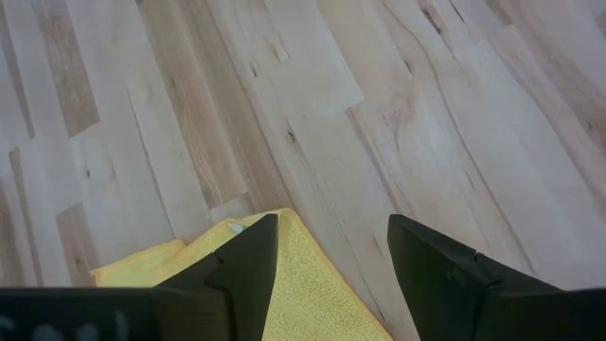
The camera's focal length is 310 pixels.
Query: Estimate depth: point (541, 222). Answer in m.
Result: 0.227 m.
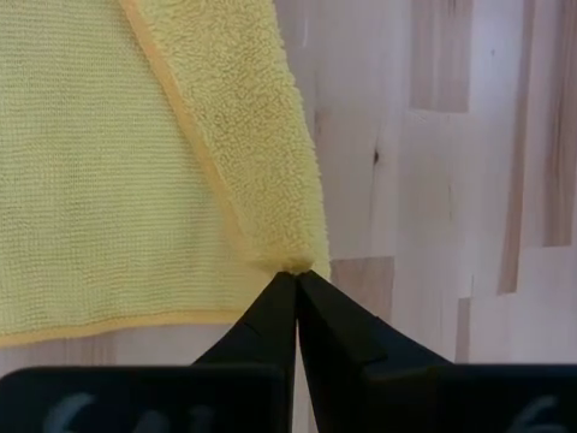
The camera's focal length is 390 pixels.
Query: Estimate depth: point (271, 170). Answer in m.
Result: 0.145 m.
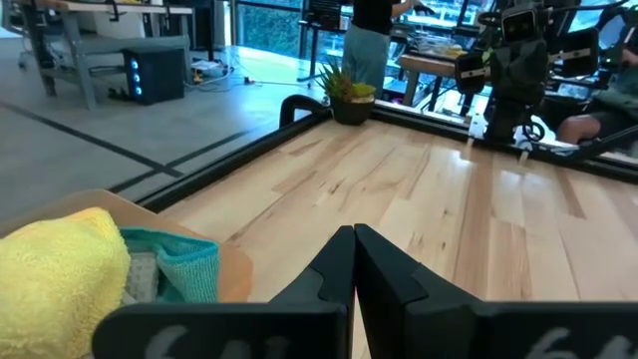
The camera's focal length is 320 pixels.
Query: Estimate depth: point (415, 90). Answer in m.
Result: 1.971 m.
